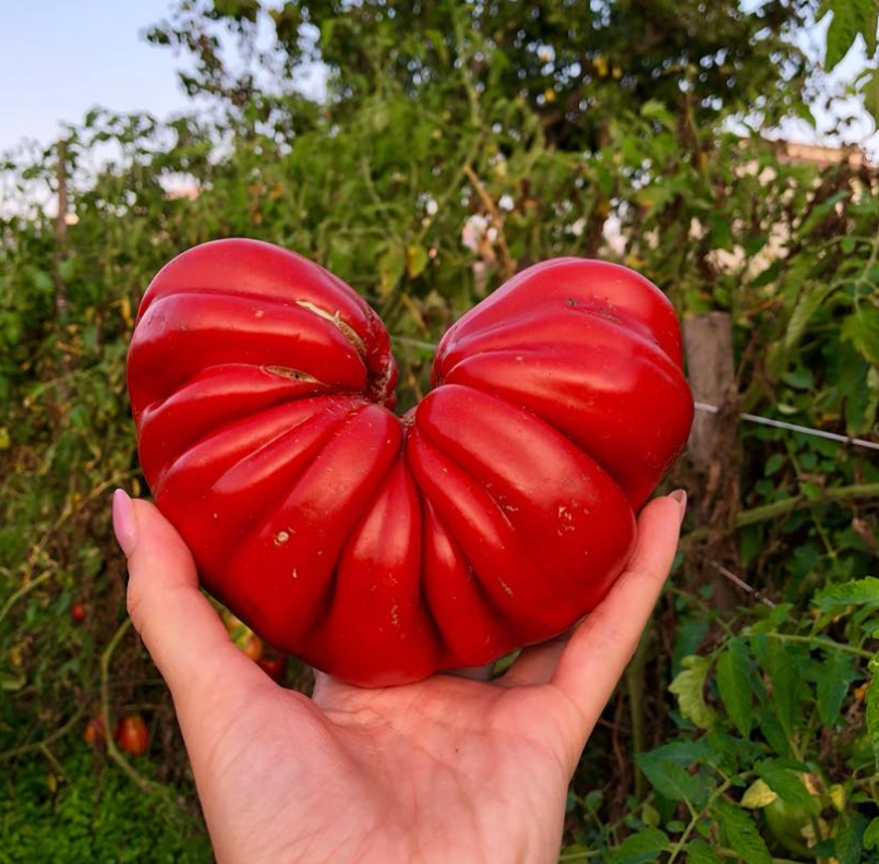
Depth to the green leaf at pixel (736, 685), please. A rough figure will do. It's 80 centimetres away.
